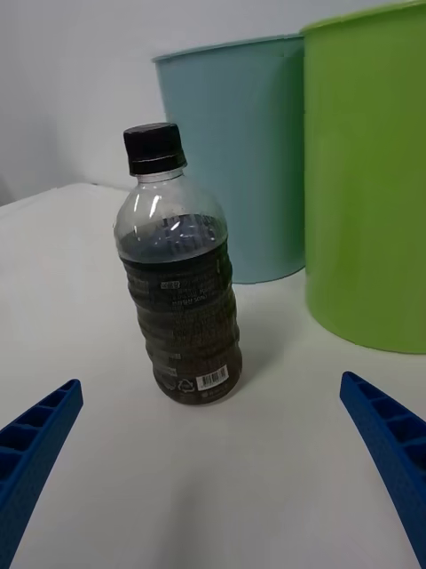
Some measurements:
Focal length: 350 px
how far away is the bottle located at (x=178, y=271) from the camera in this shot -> 19 cm
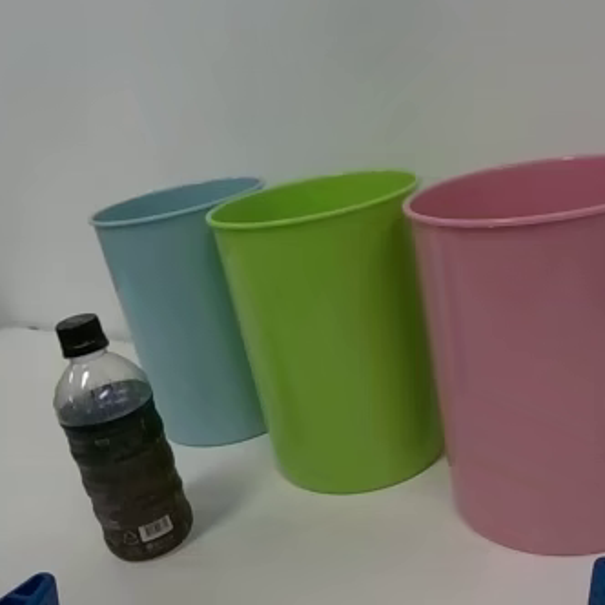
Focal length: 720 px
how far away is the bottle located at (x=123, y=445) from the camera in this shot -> 49 cm
